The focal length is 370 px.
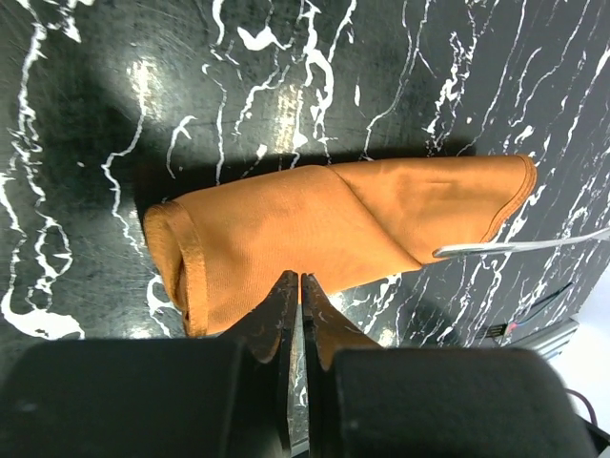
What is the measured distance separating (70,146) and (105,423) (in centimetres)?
13.4

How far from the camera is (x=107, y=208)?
0.496 feet

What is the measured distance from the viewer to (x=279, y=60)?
161 mm

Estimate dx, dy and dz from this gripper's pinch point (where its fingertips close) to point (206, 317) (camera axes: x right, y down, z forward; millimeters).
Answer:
(-43, 19, 17)

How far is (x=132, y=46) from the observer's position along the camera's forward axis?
13.1 cm

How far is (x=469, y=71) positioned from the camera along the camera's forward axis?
0.749 feet

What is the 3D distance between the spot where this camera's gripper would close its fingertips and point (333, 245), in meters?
0.054

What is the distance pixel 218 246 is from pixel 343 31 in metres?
0.114

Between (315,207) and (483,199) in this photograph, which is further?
(483,199)

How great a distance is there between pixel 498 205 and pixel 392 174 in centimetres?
11.1

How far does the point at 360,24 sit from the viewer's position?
17.4 cm

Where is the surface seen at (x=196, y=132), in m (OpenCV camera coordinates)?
(-0.046, -0.042, 0.157)

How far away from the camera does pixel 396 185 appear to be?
0.214 meters

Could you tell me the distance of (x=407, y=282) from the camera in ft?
0.996

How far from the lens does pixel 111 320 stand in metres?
0.175

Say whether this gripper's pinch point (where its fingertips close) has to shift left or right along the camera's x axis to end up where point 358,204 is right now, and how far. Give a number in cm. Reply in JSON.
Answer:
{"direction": "right", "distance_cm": 3.0}

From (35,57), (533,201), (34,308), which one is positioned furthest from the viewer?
(533,201)

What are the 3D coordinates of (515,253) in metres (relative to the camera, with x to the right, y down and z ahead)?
(0.224, 0.022, 0.395)

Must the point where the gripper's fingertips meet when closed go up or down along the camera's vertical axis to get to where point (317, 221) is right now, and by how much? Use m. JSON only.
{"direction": "up", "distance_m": 0.025}

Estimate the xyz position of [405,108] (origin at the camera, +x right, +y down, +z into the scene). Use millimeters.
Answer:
(57, -72, 214)

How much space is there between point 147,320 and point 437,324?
0.287 metres

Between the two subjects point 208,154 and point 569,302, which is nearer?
point 208,154

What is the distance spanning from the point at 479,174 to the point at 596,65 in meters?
0.179

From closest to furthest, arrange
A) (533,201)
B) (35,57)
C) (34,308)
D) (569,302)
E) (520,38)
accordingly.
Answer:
(35,57)
(34,308)
(520,38)
(533,201)
(569,302)

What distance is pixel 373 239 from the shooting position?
21.5cm

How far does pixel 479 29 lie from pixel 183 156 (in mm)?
188

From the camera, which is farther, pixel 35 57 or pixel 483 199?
pixel 483 199
